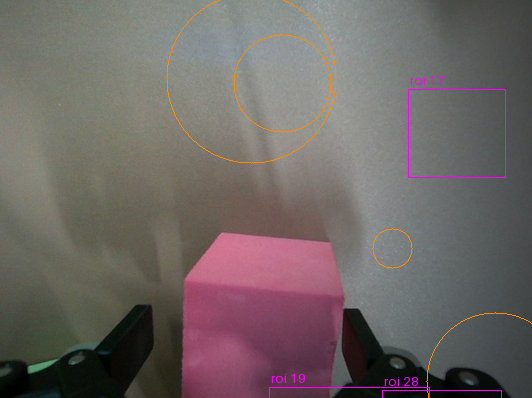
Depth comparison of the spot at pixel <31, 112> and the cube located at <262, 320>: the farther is the spot at pixel <31, 112>.
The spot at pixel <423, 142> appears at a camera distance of 6 inches.
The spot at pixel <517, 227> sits 6 inches from the camera.
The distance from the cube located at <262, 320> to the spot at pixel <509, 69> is 6 inches.
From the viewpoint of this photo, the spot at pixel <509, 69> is 6 inches away.
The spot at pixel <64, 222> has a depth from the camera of 7 inches.
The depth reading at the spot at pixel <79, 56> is 6 inches.
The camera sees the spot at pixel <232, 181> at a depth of 7 inches.
